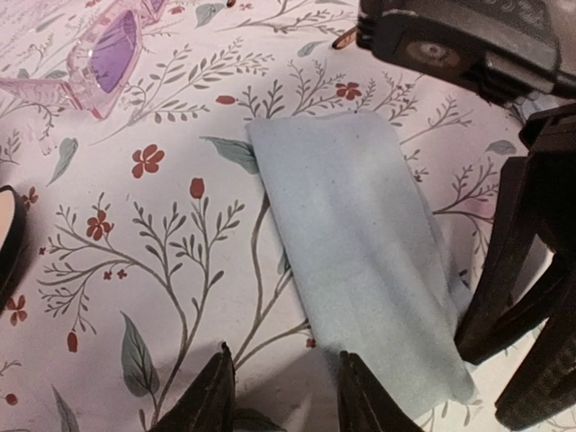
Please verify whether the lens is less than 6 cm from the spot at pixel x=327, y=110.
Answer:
no
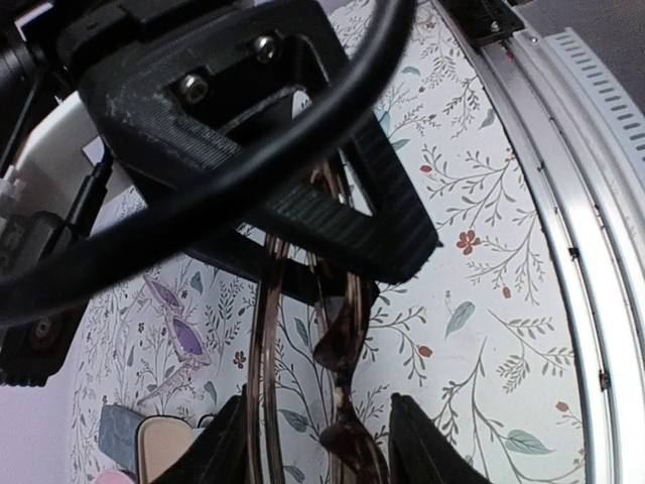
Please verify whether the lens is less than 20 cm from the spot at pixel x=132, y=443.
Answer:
no
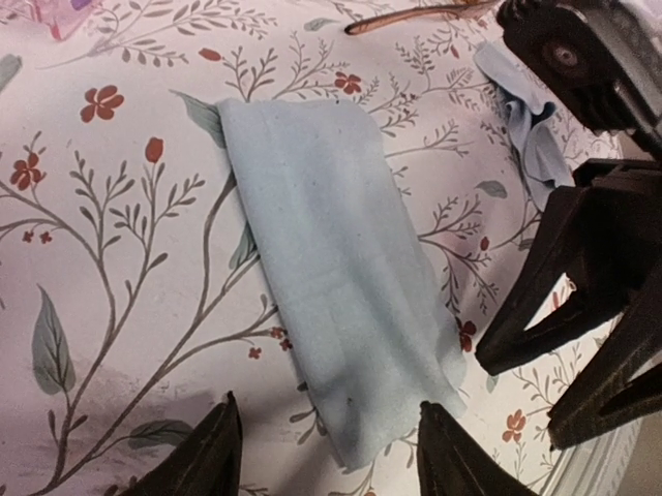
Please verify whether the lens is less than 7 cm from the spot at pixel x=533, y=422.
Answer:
no
